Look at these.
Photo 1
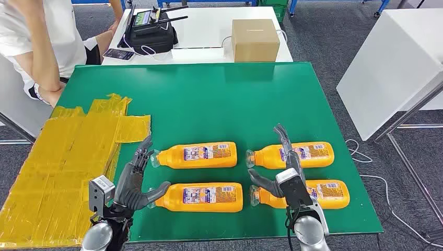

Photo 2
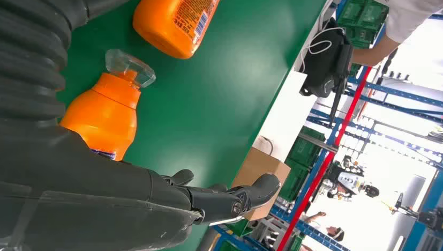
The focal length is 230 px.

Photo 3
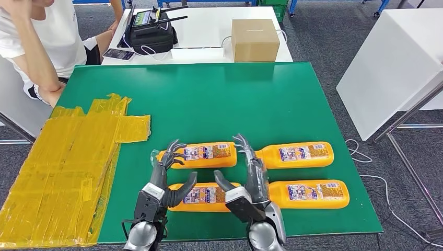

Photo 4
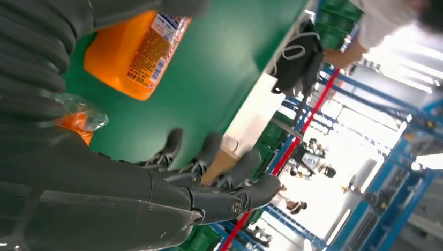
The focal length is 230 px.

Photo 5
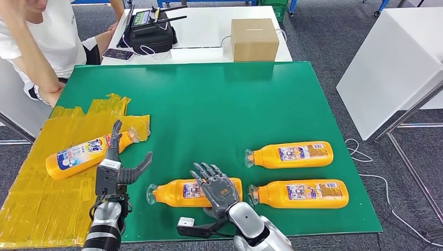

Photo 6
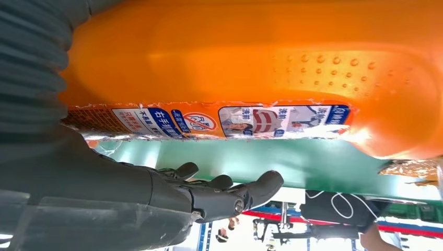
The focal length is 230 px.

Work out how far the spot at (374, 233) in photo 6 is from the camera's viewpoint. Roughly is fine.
97 centimeters.
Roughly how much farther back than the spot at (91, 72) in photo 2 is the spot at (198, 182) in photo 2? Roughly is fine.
26 centimeters.
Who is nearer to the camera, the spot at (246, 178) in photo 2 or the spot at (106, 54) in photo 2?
The spot at (106, 54) in photo 2.
